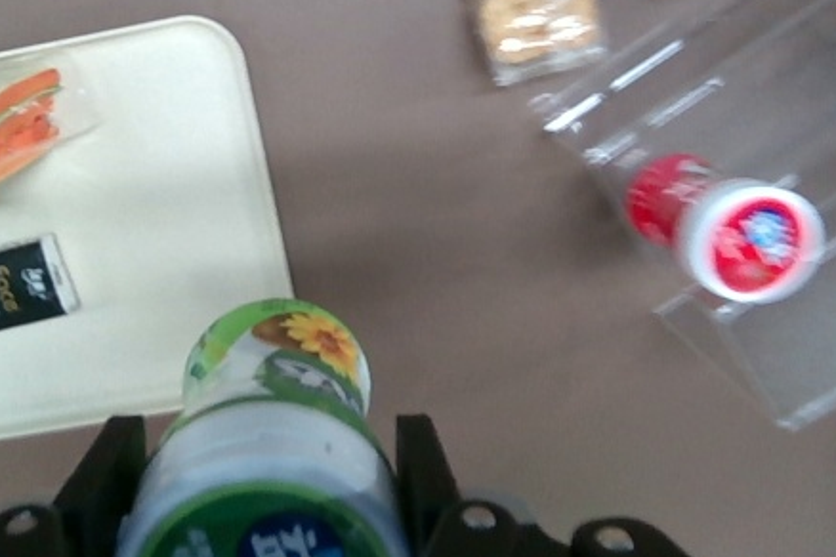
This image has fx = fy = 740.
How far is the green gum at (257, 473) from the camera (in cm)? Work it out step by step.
True size: about 4.4 cm
Edge pixels: (146, 473), (392, 473)
Size in pixels = 392 - 146 = 246 px
Depth = focal length * true size / size in pixels = 740 * 4.4 / 246 = 13.2 cm
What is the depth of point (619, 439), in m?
0.540
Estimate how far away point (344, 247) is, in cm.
50.7
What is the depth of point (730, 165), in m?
0.487
